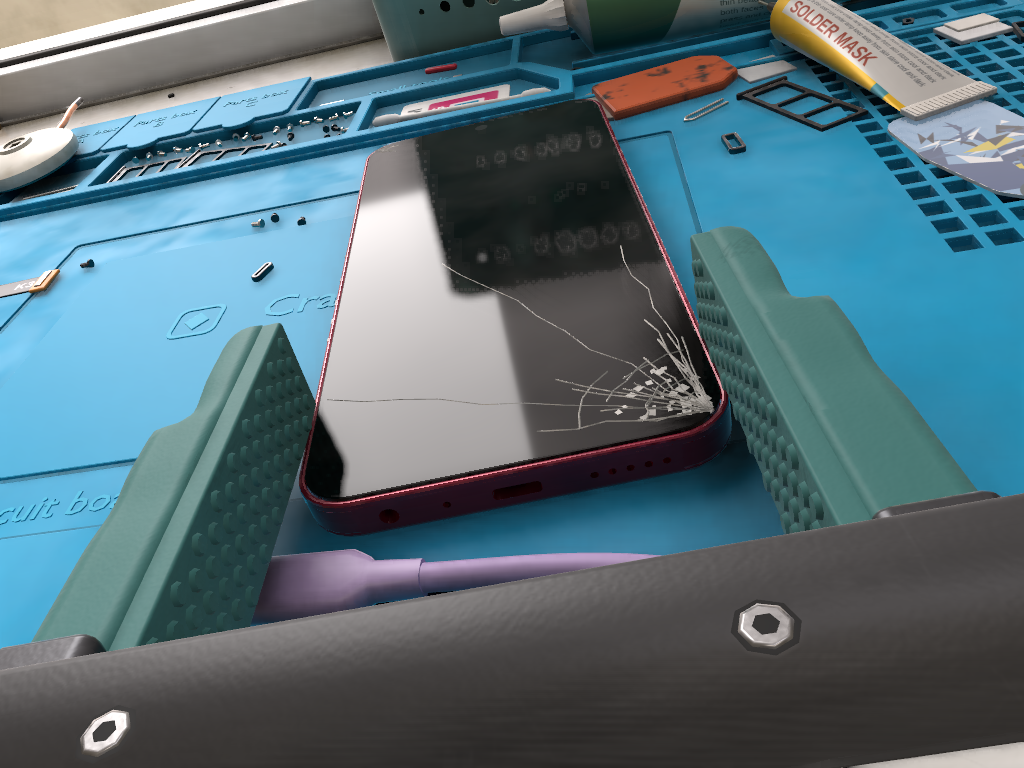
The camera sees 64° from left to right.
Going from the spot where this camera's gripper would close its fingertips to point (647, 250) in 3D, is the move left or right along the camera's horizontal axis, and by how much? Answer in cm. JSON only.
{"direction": "right", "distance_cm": 3.3}

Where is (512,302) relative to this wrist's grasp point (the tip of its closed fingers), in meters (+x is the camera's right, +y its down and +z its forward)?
(0.004, -0.006, 0.021)

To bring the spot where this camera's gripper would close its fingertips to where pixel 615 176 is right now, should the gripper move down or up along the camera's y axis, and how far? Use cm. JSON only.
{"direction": "up", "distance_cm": 4.2}

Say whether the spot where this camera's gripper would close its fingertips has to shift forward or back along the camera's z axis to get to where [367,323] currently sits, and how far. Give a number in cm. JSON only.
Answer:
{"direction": "forward", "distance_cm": 2.7}

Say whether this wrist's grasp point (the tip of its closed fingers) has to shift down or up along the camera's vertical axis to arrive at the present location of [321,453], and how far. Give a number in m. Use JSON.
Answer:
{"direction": "down", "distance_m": 0.023}

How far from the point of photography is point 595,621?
6.2cm

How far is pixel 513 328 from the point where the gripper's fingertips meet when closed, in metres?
0.01

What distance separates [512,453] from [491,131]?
0.15 metres

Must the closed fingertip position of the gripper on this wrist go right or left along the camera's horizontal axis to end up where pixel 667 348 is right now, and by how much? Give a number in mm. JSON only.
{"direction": "right", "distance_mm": 32}

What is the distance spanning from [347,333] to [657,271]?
0.07m

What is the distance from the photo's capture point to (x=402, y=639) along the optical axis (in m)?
0.07

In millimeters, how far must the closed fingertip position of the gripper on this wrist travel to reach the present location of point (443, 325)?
22

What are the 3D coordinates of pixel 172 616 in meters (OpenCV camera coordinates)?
(-0.040, 0.027, 0.097)

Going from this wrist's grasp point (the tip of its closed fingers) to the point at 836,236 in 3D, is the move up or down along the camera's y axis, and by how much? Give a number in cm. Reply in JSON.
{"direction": "up", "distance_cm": 2.2}

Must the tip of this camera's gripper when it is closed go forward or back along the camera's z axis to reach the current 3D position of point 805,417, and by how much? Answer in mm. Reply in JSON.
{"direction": "back", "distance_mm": 56}

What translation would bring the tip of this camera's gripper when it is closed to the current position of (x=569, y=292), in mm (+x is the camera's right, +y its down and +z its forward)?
(16, -8, 19)

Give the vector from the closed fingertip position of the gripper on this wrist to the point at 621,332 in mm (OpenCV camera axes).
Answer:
(24, 1, 4)

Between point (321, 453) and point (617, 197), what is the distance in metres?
0.10

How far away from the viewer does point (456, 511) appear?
0.14m

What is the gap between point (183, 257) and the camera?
251 millimetres
